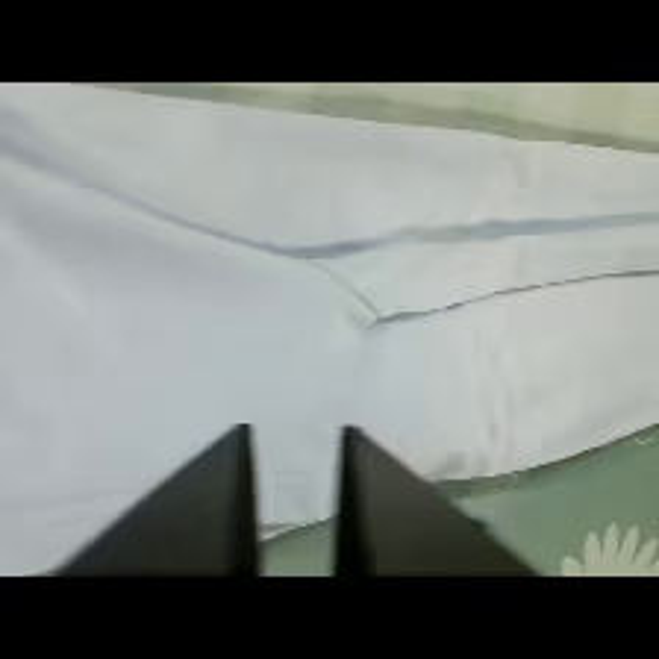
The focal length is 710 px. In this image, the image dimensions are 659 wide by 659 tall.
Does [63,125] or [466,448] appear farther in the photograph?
[466,448]

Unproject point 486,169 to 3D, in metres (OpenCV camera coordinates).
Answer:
(0.089, -0.085, 0.348)

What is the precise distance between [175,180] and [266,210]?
4.0 centimetres

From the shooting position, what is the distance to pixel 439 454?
353mm

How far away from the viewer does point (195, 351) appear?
0.942ft

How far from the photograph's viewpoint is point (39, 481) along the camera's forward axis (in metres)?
0.263

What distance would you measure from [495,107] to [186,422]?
0.213 meters

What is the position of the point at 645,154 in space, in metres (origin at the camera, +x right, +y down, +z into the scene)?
(0.192, -0.106, 0.402)

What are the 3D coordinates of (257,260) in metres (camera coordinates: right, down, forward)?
(-0.021, -0.034, 0.296)

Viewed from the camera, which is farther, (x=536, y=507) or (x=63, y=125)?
(x=536, y=507)

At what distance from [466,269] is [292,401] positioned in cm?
11.2

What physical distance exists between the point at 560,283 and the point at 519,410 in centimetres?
7.2

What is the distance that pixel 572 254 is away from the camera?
15.08 inches

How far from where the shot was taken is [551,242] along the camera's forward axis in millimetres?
375

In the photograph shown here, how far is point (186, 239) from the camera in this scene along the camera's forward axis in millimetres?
281

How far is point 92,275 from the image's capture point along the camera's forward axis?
0.265m

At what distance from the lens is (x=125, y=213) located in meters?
0.268

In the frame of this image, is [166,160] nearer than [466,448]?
Yes

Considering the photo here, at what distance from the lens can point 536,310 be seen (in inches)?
14.79

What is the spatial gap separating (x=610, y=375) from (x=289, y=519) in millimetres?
214

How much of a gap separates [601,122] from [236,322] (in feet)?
0.773
